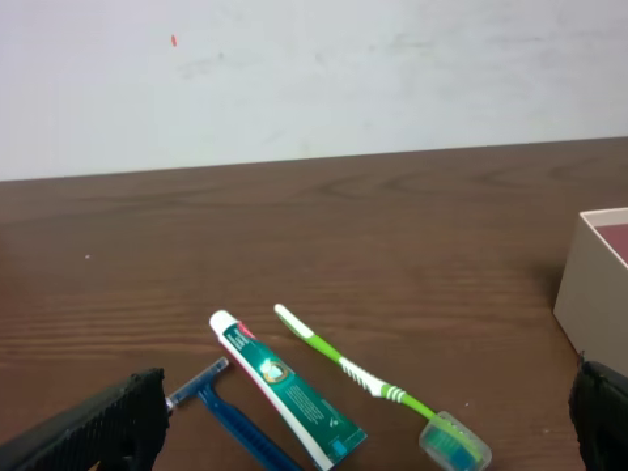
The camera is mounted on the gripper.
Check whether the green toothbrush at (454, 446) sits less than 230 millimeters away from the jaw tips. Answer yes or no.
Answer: yes
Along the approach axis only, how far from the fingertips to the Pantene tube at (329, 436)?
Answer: around 10.1 centimeters
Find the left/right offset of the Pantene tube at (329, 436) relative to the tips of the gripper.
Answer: left 1.7 centimeters
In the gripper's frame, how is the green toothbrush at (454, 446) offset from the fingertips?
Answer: right 5.4 centimeters, down 13.7 centimeters, forward 8.9 centimeters
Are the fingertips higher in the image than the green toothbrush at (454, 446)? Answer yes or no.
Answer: yes
